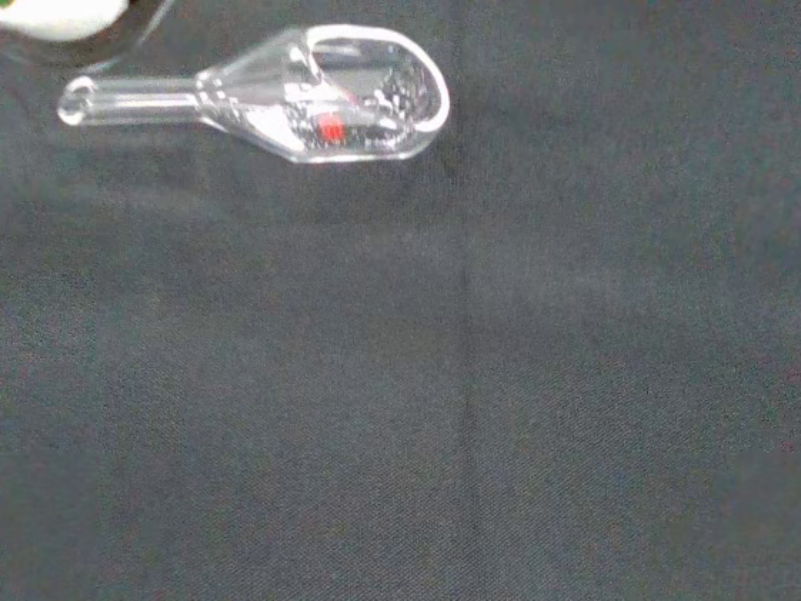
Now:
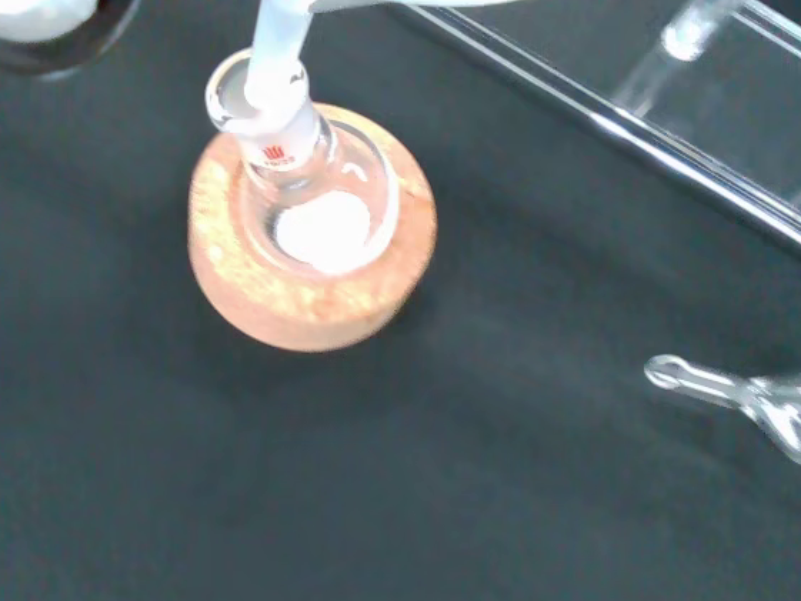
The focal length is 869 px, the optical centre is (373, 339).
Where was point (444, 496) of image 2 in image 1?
out of view
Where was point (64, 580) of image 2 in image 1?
out of view
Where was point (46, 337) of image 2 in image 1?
out of view
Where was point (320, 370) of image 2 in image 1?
out of view
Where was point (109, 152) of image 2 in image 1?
out of view
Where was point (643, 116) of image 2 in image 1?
out of view
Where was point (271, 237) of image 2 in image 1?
out of view
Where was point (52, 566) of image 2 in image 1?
out of view
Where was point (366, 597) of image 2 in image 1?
out of view
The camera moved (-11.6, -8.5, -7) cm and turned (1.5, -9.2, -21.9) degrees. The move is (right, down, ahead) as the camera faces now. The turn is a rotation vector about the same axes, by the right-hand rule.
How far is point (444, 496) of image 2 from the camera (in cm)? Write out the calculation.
Same point in image 1: out of view, so can't triangulate
Depth ≈ 28.9 cm
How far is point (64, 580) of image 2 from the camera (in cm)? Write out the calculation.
Same point in image 1: out of view, so can't triangulate
Depth ≈ 25.4 cm
